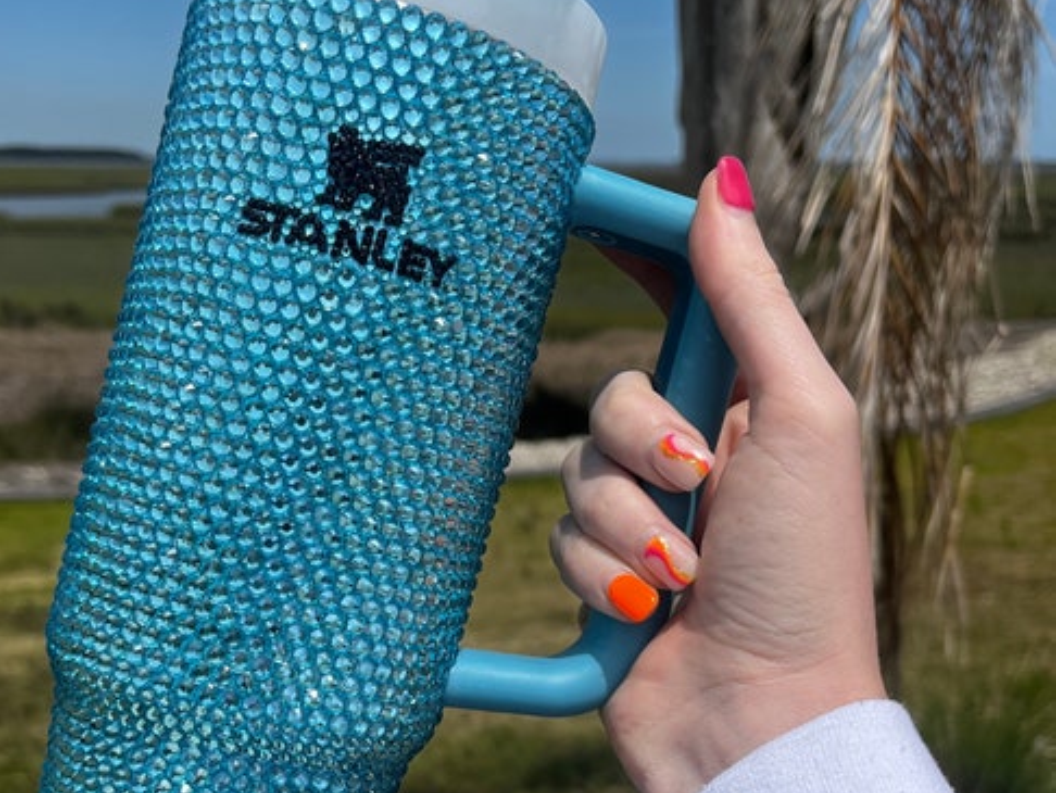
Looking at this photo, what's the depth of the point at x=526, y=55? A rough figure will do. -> Around 47 cm
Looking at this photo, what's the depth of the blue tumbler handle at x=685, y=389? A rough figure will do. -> Around 54 cm
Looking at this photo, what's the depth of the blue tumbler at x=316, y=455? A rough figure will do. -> Around 47 cm
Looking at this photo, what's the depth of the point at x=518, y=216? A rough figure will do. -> Around 48 cm
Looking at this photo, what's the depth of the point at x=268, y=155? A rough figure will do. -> Around 46 cm
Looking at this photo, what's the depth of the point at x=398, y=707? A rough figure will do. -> Around 49 cm
